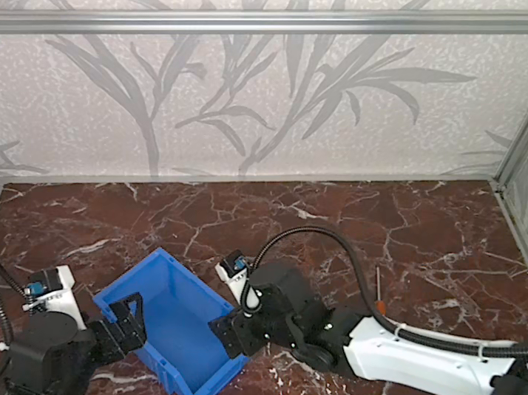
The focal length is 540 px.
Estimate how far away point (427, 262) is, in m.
1.099
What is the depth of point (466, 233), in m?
1.143
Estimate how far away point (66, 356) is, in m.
0.575
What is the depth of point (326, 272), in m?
1.081
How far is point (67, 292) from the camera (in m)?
0.683
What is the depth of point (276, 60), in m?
1.058
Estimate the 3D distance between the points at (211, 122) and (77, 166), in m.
0.333
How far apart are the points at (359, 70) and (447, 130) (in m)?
0.267
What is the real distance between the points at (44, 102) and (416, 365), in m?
0.889
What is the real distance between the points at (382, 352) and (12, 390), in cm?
39.7
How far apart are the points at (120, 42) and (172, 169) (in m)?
0.330
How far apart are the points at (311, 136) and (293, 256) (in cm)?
28.1
